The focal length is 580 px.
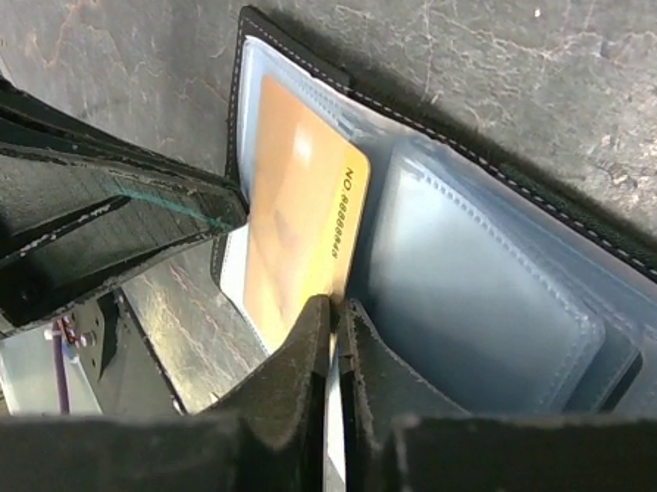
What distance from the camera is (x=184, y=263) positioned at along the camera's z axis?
253 millimetres

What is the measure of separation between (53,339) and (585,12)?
1.513ft

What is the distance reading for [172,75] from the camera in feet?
0.750

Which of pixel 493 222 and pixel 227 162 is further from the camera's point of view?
pixel 227 162

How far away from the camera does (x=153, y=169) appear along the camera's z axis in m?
0.173

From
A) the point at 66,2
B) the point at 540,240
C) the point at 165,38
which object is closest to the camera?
the point at 540,240

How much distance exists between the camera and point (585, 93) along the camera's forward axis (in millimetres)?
100

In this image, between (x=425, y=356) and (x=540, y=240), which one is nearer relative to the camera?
(x=540, y=240)

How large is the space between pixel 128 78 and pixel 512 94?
0.673 feet

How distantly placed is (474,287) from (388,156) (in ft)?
0.117

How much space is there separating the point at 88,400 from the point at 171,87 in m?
0.283

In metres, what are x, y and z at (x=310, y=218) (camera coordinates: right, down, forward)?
(-0.005, -0.007, 0.151)

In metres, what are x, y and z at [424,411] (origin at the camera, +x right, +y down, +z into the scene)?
(0.013, 0.022, 0.078)

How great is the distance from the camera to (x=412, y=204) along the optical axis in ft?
0.410

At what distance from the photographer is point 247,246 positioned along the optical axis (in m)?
0.190

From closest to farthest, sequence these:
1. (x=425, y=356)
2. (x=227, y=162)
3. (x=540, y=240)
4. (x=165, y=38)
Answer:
1. (x=540, y=240)
2. (x=425, y=356)
3. (x=227, y=162)
4. (x=165, y=38)

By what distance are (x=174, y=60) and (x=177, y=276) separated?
9.4cm

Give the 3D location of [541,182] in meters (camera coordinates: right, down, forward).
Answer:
(0.041, -0.012, 0.110)

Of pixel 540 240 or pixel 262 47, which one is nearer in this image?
pixel 540 240

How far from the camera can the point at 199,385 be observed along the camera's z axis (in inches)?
10.44

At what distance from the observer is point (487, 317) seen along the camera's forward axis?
11.2 cm

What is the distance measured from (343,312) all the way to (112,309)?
24.4 cm

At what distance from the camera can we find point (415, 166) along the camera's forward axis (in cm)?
12.2
